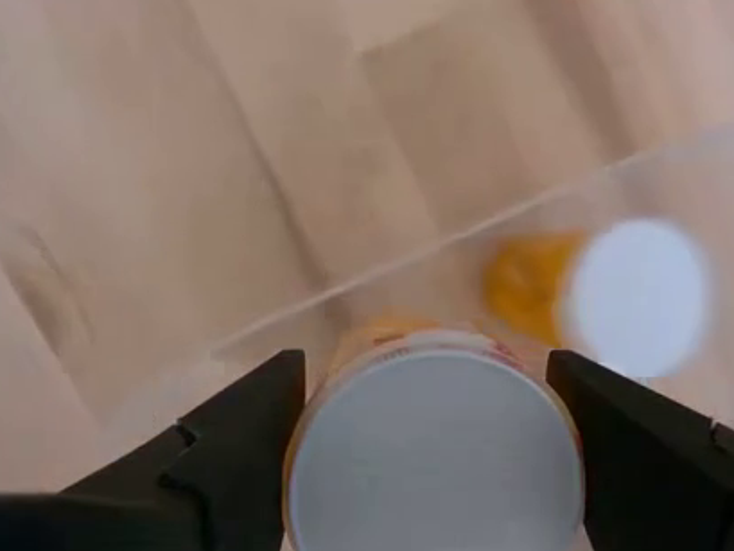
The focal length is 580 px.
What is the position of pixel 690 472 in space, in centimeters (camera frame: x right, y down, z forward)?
(3.7, 2.2, 6.5)

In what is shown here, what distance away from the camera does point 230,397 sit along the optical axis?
8.4 centimetres

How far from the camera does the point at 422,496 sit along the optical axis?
79mm

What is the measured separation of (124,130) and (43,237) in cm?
4.4

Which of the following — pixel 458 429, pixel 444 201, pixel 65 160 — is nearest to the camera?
pixel 458 429

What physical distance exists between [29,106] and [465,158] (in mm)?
151

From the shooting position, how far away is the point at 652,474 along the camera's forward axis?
7.3cm

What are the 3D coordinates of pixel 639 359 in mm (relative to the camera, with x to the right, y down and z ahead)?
(75, 23, 157)

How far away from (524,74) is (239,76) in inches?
4.28

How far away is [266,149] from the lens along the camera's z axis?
20.5 cm

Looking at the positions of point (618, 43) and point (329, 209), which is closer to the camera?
point (329, 209)

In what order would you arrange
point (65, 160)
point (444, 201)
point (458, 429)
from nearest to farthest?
1. point (458, 429)
2. point (65, 160)
3. point (444, 201)

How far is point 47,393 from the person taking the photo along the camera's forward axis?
0.637 feet

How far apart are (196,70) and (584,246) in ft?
0.457

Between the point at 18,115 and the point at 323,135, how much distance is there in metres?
0.099

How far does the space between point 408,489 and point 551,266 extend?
4.31 inches

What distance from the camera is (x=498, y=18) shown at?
0.724 feet

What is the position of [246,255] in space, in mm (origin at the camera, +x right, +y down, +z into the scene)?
(-42, -7, 206)

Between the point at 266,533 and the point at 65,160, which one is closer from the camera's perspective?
the point at 266,533

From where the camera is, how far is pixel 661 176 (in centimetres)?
24.0

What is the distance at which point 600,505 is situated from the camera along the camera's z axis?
0.085 metres

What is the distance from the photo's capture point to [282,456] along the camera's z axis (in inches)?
3.41
